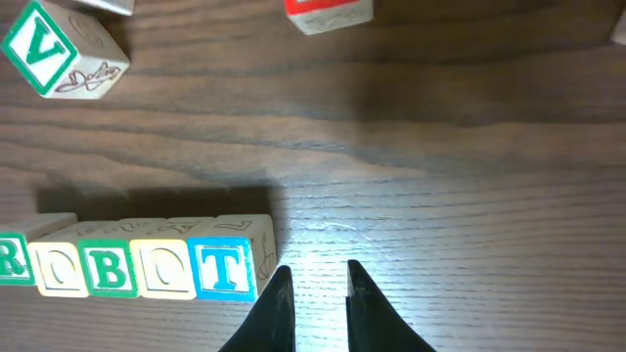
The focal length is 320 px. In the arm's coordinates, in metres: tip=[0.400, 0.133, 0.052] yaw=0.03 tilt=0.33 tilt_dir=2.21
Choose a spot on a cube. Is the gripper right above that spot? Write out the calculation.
Cube: pixel (233, 248)
Spot straight below the gripper: (335, 226)
Gap right in the image ≈ -0.039 m
Gap up in the image ≈ -0.003 m
Image right, in the arm's axes = (cos(yaw), sin(yaw)) = (cos(0.03), sin(0.03)) = (1.000, 0.030)
Image up, in the arm's axes = (-sin(yaw), cos(yaw)) = (-0.030, 1.000)
Move = gap right × image right + gap up × image up = -0.039 × (1.000, 0.030) + (-0.003) × (-0.030, 1.000) = (-0.039, -0.004) m
Target = tip + move = (0.400, 0.133) + (-0.039, -0.004) = (0.361, 0.129) m
Distance to move = √((-0.039)² + (-0.004)²) = 0.039 m
Lined up (within 0.02 m)? 0.039 ≥ 0.02, so no
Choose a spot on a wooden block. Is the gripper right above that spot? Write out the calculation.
Wooden block: pixel (66, 55)
Spot straight below the gripper: (335, 226)
Gap right in the image ≈ -0.111 m
Gap up in the image ≈ 0.078 m
Image right, in the arm's axes = (cos(yaw), sin(yaw)) = (cos(0.03), sin(0.03)) = (1.000, 0.030)
Image up, in the arm's axes = (-sin(yaw), cos(yaw)) = (-0.030, 1.000)
Move = gap right × image right + gap up × image up = -0.111 × (1.000, 0.030) + 0.078 × (-0.030, 1.000) = (-0.113, 0.075) m
Target = tip + move = (0.400, 0.133) + (-0.113, 0.075) = (0.287, 0.208) m
Distance to move = √((-0.113)² + 0.075²) = 0.136 m
Lined up (within 0.02 m)? 0.136 ≥ 0.02, so no
